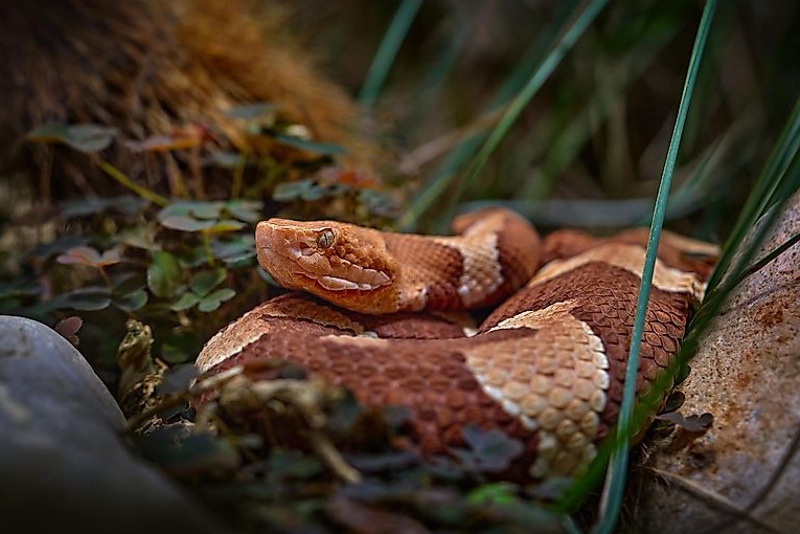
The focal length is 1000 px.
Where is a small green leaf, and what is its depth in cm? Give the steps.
Pixel: (74, 135)
Edges: (28, 133), (114, 137)
Size in pixels = √((114 − 28)² + (137 − 133)²) = 86 px
Actual size ≈ 2.6 cm
Depth = focal length × actual size / size in pixels = 1000 × 2.6 / 86 = 30.2 cm
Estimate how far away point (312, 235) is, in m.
0.26
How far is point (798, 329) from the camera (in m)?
0.23
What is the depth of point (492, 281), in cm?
29.4
